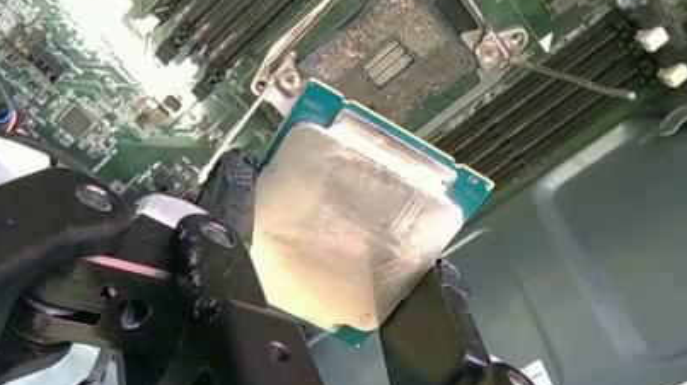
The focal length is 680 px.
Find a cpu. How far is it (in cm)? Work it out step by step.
Pixel: (352, 229)
Opposite edges: (266, 155), (424, 274)
Size in the image = sqrt((424 - 266)^2 + (274 - 155)^2) = 198 px
Actual size: about 4.3 cm
Distance from the camera = focal length * actual size / size in the image = 680 * 4.3 / 198 = 14.8 cm
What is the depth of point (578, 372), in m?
0.234
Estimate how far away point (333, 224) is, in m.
0.142
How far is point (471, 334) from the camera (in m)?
0.131
